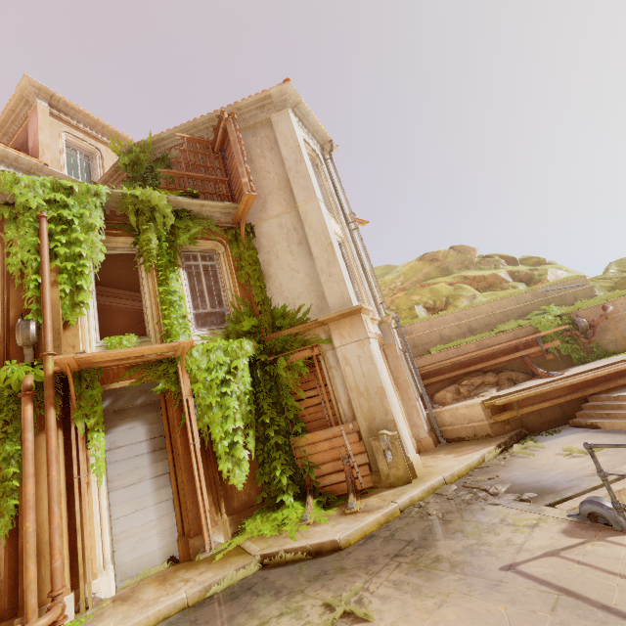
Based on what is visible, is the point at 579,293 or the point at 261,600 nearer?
the point at 261,600

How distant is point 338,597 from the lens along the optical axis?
4.20m

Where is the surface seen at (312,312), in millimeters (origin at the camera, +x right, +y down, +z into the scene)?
(-15, -15, 9328)

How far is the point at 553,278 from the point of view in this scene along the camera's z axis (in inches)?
834

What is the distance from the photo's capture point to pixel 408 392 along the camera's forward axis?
1047 cm

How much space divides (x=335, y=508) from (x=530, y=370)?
9.39 m

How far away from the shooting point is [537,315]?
43.7 ft

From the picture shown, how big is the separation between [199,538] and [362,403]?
4.74 meters

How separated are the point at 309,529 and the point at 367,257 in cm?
899

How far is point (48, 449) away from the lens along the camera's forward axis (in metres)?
5.78

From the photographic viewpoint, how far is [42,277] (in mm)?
6766

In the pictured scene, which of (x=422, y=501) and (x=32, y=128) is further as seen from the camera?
(x=32, y=128)

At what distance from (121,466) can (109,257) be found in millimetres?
6423

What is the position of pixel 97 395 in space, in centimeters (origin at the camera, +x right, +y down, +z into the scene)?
(-463, 177, 671)

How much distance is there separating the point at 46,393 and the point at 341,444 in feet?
21.4

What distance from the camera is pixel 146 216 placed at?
8.66 meters

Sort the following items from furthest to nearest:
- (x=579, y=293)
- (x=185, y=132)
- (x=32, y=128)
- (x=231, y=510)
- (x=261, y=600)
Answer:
(x=579, y=293), (x=32, y=128), (x=185, y=132), (x=231, y=510), (x=261, y=600)

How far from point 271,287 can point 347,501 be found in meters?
6.11

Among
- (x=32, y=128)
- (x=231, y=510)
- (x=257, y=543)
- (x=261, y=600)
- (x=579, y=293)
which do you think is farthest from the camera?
(x=579, y=293)

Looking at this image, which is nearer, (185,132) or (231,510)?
(231,510)

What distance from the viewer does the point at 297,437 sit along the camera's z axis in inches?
328

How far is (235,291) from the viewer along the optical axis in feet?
31.4

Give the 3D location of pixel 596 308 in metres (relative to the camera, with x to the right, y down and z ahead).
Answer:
(10.98, -0.17, 12.13)
